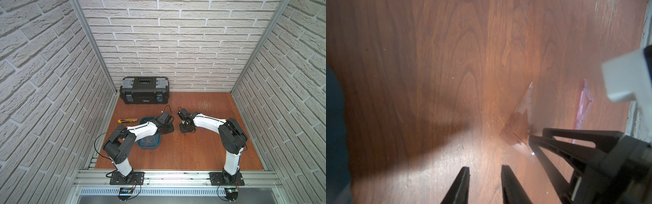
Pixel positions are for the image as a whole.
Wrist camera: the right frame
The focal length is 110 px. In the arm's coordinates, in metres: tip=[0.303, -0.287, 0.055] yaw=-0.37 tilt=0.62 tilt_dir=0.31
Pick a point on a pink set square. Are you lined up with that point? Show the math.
Pink set square: at (583, 105)
Spot straight below the gripper: (469, 147)
Error right in the picture: about 0.255 m
Error up in the picture: about 0.029 m
Picture right, in the arm's axes = (cos(yaw), sin(yaw)) = (cos(-0.37), sin(-0.37)) = (0.932, -0.362)
Picture up, in the arm's axes = (-sin(yaw), cos(yaw)) = (0.362, 0.932)
Move = error right * picture right + error up * picture up = 0.255 * (0.932, -0.362) + 0.029 * (0.362, 0.932) = (0.248, -0.065) m
Goal = tip + move = (0.303, -0.287) + (0.248, -0.065) = (0.551, -0.352) m
Distance to move = sqrt(0.248^2 + (-0.065)^2) = 0.256 m
Lined up (within 0.02 m)? 0.256 >= 0.02, so no
